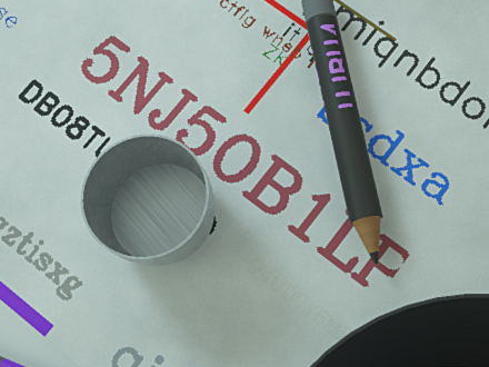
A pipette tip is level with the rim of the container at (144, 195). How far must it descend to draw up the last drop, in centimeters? 3.3 centimeters
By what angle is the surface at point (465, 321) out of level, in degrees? 78°
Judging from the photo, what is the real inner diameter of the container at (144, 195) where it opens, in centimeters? 5.0 centimeters
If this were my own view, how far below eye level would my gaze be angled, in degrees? 74°
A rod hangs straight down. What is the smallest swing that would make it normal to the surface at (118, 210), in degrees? 1°
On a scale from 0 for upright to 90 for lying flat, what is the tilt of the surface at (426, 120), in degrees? 90°
